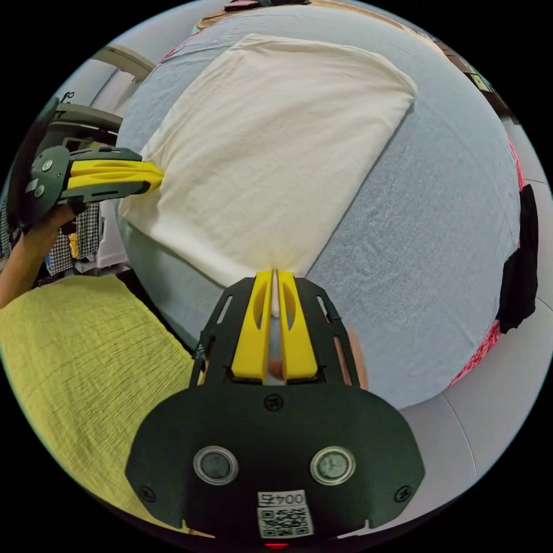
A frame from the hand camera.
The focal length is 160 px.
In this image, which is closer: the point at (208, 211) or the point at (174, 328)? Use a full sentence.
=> Of the two, the point at (208, 211) and the point at (174, 328), the one nearest the camera is the point at (208, 211).
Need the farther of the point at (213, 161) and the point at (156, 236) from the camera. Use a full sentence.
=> In this photo, of the point at (213, 161) and the point at (156, 236), the more distant one is the point at (156, 236).
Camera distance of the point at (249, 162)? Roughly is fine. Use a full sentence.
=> Relative to the camera, the point at (249, 162) sits at a depth of 20 cm.
